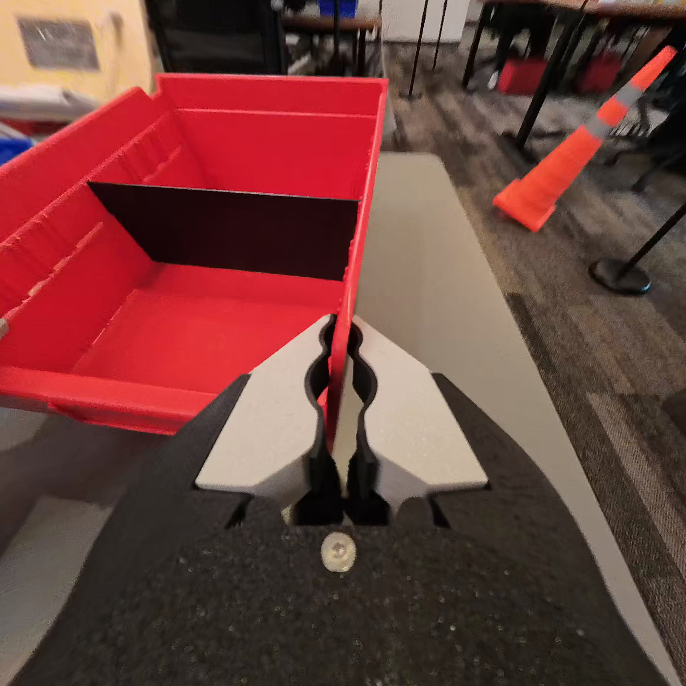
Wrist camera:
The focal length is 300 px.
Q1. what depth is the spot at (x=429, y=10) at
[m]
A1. 4.346 m

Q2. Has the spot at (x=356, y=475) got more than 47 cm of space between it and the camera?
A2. no

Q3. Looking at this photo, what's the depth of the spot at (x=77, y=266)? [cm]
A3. 21.0 cm

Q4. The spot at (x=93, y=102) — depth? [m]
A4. 0.318 m

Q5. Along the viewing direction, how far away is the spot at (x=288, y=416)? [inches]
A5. 3.1 in

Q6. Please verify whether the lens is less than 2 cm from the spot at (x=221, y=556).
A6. no

